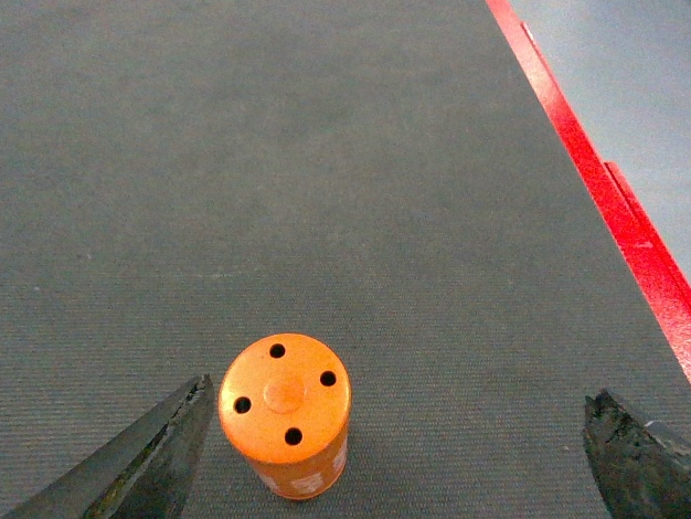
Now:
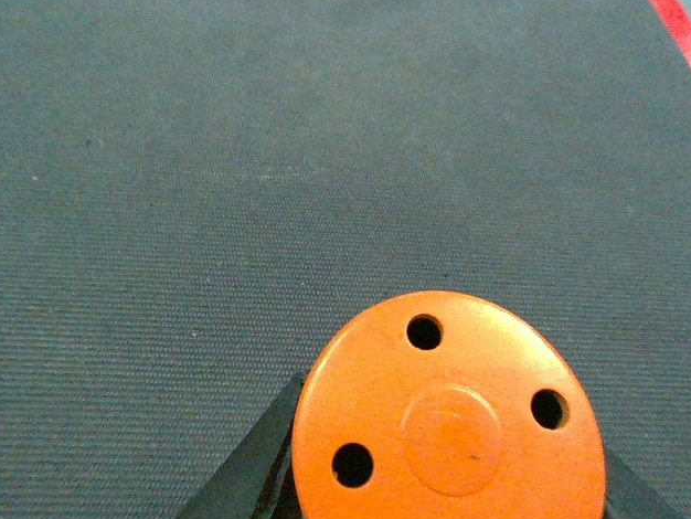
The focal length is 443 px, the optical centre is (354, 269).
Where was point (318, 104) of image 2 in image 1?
[261, 212]
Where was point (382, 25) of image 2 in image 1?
[318, 141]
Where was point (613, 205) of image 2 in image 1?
[495, 279]
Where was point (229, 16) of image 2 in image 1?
[194, 142]
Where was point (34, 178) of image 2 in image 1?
[37, 288]
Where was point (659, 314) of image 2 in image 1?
[524, 366]
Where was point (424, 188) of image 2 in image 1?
[342, 276]
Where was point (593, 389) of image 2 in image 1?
[465, 430]
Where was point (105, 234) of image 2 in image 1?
[89, 331]
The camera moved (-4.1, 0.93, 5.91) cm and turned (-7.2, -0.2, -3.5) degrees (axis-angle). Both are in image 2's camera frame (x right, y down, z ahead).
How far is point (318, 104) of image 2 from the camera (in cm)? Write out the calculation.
Match in image 1: (261, 212)
Lens distortion: small
Without the rotation = (261, 212) rotated by (7.2, 0.2, 3.5) degrees = (266, 149)
Disparity in x = 266 − 318 = -52 px
Pixels from centre = 266 − 354 = -88 px
Depth = (focal length × move right − pixels from centre × move ahead) ÷ disparity = (443 × (-4.1) − (-88) × 5.91) ÷ (-52) = (-1816.3 − (-520.08)) ÷ (-52) = -1296.22 ÷ (-52) = 24.9 cm
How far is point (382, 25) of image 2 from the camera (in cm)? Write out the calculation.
Match in image 1: (318, 141)
Lens distortion: small
Without the rotation = (318, 141) rotated by (7.2, 0.2, 3.5) degrees = (328, 76)
Disparity in x = 328 − 382 = -54 px
Pixels from centre = 328 − 354 = -26 px
Depth = (focal length × move right − pixels from centre × move ahead) ÷ disparity = (443 × (-4.1) − (-26) × 5.91) ÷ (-54) = (-1816.3 − (-153.66)) ÷ (-54) = -1662.64 ÷ (-54) = 30.8 cm
